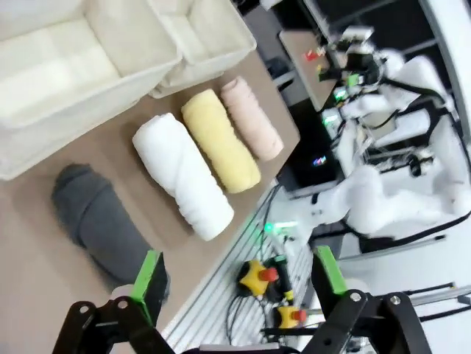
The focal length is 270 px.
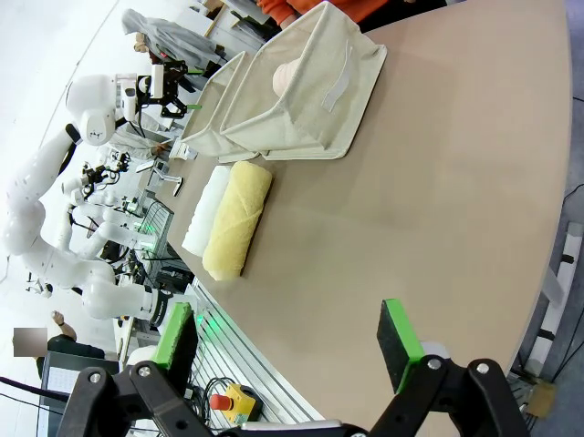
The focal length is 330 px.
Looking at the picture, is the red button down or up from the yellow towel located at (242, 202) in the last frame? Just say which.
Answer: Down
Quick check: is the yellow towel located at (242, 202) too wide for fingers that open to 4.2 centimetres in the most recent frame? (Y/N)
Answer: Y
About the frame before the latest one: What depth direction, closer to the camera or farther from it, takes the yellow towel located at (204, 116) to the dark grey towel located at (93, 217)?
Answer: Closer
